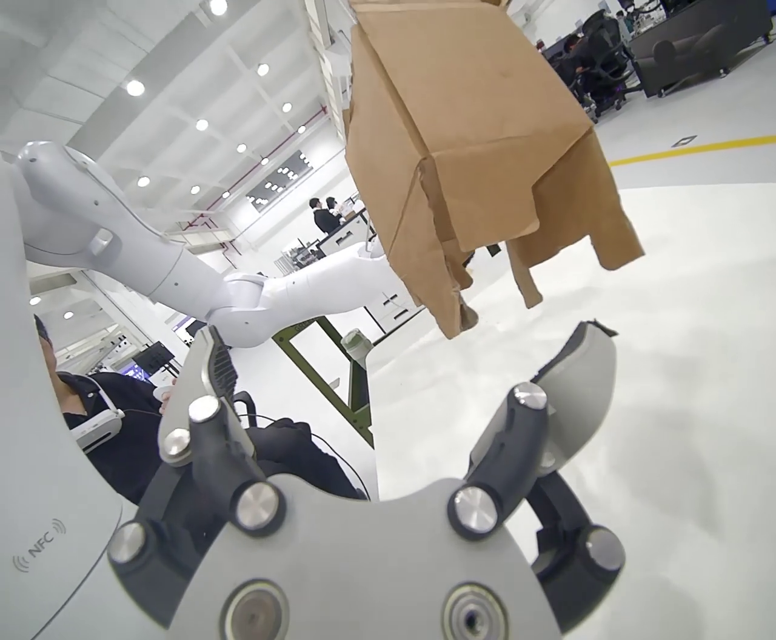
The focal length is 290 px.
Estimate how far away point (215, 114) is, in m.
4.840
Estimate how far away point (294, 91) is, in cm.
545.7
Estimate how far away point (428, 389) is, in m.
0.435
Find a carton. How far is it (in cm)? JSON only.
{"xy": [461, 133], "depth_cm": 10.2}
